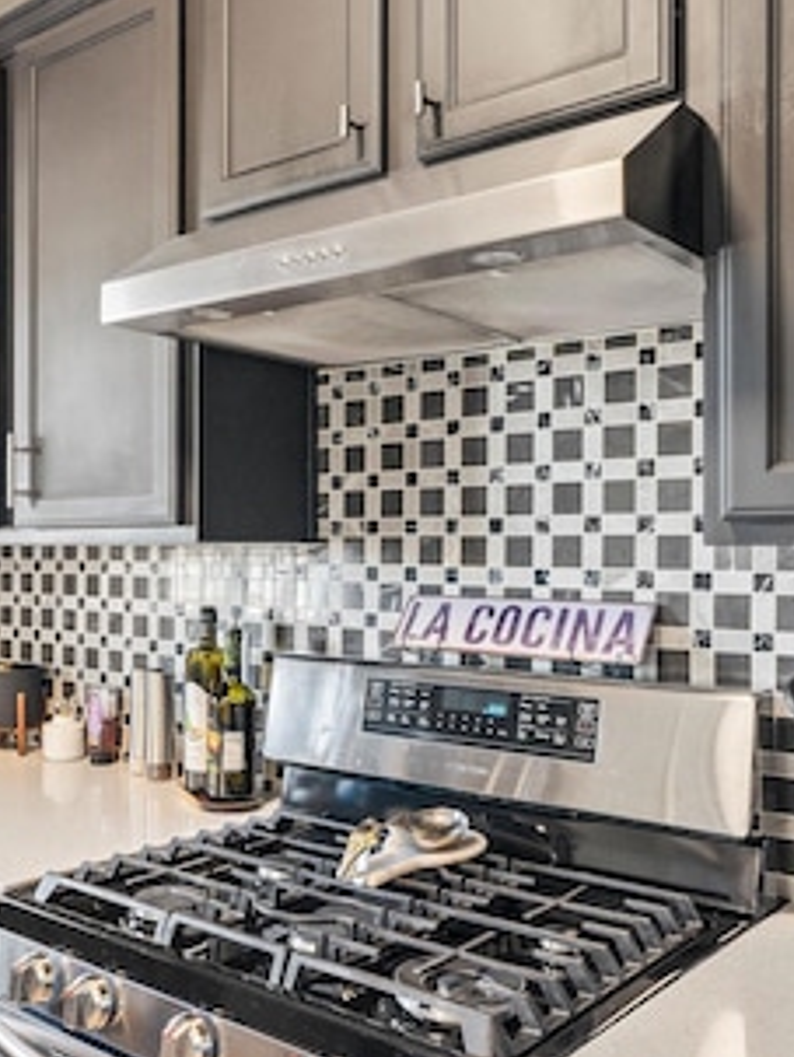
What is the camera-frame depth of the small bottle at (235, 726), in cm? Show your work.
Edges: (234, 629), (236, 802)
Real size parallel to the image plane ≈ 28.9 cm
Apparent size = √((236 - 234)² + (802 - 629)²) = 173 px
Focal length ≈ 1120 px
Distance from the camera = focal length · real size / apparent size = 1120 · 28.9 / 173 = 187.1 cm
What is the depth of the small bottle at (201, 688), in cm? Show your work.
Edges: (207, 606), (197, 794)
Real size parallel to the image plane ≈ 32.3 cm
Apparent size = √((207 - 197)² + (794 - 606)²) = 188 px
Distance from the camera = focal length · real size / apparent size = 1120 · 32.3 / 188 = 192.4 cm
